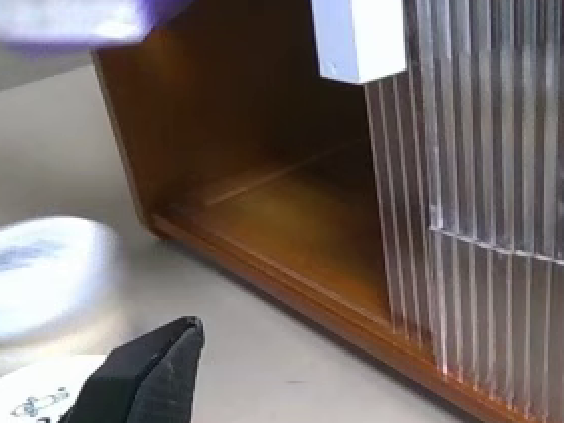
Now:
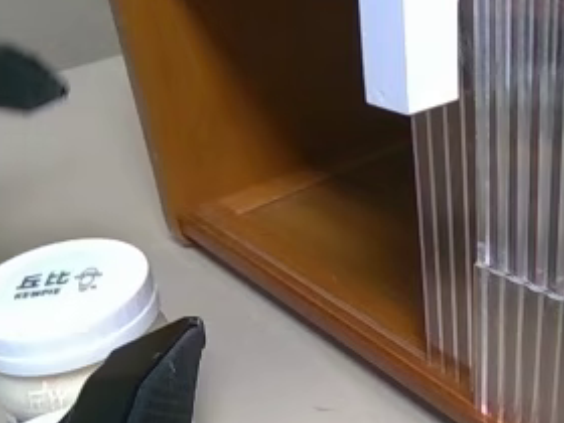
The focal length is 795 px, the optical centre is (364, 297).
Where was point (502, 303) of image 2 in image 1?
[456, 263]
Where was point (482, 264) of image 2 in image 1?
[435, 227]
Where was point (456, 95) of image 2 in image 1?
[404, 66]
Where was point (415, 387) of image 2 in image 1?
[381, 355]
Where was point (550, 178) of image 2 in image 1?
[493, 138]
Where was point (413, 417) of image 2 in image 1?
[380, 385]
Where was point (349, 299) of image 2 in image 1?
[316, 277]
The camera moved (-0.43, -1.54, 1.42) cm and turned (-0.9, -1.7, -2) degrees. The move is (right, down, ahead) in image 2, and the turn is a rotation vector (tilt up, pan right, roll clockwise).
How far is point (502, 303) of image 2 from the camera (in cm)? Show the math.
Same point in image 1: (456, 263)
Lens distortion: small
With the camera's turn undone = (456, 263) rotated by (0.9, 1.7, 2) degrees = (481, 254)
Shift in y = 254 - 303 = -49 px
Pixels from centre = 254 - 297 = -43 px
Depth = (focal length * move down - pixels from centre * move ahead) / shift = (795 * (-1.54) - (-43) * 1.42) / (-49) = (-1224.3 - (-61.06)) / (-49) = -1163.24 / (-49) = 23.7 cm
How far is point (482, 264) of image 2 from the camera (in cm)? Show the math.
Same point in image 1: (435, 227)
Lens distortion: small
With the camera's turn undone = (435, 227) rotated by (0.9, 1.7, 2) degrees = (462, 217)
Shift in y = 217 - 264 = -47 px
Pixels from centre = 217 - 297 = -80 px
Depth = (focal length * move down - pixels from centre * move ahead) / shift = (795 * (-1.54) - (-80) * 1.42) / (-47) = (-1224.3 - (-113.6)) / (-47) = -1110.7 / (-47) = 23.6 cm
